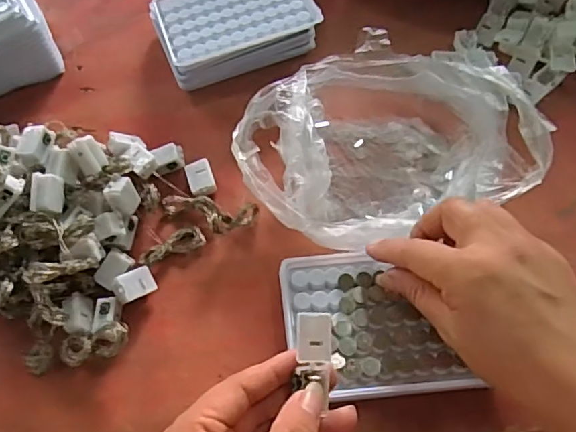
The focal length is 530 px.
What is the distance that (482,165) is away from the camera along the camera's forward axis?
1.282 ft

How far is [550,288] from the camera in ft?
0.956

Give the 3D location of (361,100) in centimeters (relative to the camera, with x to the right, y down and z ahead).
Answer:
(6.2, -9.8, 45.4)

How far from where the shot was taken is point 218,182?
0.425 m

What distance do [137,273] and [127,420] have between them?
95 millimetres

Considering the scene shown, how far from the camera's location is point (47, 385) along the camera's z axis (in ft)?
1.151

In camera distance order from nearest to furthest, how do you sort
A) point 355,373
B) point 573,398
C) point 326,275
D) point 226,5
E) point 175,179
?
point 573,398 → point 355,373 → point 326,275 → point 175,179 → point 226,5

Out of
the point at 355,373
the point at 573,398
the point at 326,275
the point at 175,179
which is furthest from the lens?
the point at 175,179

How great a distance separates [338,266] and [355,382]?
0.256ft

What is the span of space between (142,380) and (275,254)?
0.413 ft

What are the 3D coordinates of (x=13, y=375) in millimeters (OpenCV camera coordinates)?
(-186, 108, 355)

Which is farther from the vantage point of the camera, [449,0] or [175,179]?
[449,0]

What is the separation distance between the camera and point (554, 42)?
471 millimetres

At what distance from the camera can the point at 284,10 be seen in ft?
1.465

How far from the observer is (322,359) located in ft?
0.978

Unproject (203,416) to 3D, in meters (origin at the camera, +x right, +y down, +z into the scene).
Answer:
(-0.043, 0.102, 0.272)

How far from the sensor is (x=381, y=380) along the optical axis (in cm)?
34.3

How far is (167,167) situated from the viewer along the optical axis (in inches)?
16.39

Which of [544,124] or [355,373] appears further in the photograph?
[544,124]

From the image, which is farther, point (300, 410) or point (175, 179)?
point (175, 179)

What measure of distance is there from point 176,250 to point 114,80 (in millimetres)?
191

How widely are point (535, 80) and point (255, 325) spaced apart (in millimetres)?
316

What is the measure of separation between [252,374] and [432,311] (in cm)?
11.3
